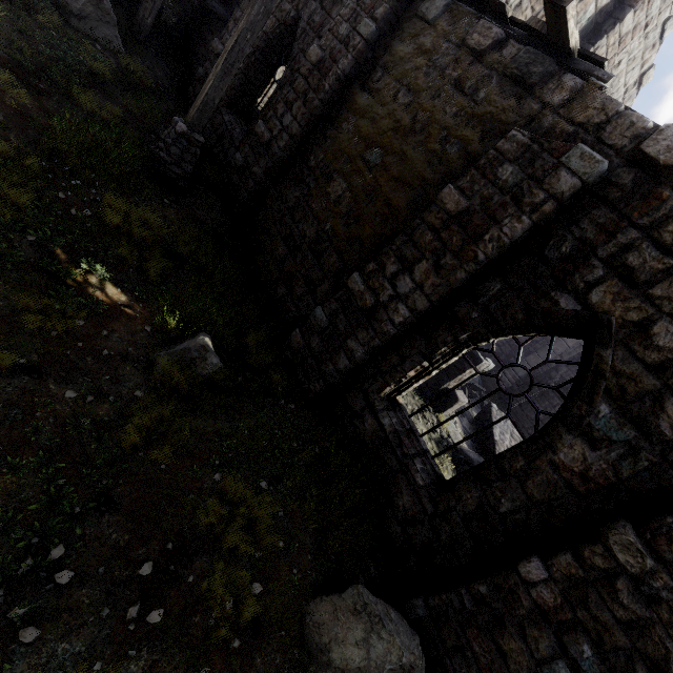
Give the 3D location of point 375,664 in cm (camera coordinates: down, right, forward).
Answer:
(339, 41, 349)

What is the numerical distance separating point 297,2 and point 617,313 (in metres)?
10.5

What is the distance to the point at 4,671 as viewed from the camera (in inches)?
94.2

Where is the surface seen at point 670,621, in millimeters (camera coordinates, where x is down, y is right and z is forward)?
(2658, 3108, 3133)

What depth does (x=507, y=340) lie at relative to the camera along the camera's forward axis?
17.7m

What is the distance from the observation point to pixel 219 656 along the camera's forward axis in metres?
3.08

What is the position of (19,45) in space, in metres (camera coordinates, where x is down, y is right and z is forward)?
(-5.39, -5.88, 6.24)

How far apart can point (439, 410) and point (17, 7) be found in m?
13.3

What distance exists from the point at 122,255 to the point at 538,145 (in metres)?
6.43

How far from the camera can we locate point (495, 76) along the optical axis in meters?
5.28

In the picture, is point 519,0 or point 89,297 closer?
point 89,297

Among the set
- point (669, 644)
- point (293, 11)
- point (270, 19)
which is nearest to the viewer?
point (669, 644)

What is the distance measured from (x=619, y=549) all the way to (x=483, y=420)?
9289 millimetres

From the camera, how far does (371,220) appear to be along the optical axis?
20.7 feet

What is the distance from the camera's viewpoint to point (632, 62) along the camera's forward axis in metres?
10.3

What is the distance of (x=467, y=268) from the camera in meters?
4.77

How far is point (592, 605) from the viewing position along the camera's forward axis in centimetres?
347

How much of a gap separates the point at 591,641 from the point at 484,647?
1.15 metres

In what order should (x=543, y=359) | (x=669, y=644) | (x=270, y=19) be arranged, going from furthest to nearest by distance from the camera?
1. (x=543, y=359)
2. (x=270, y=19)
3. (x=669, y=644)

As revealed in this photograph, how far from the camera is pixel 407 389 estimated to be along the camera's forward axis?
5715 millimetres

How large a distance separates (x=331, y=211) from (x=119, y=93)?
6.70 m

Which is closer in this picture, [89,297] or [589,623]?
[589,623]

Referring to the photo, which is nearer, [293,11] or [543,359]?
[293,11]
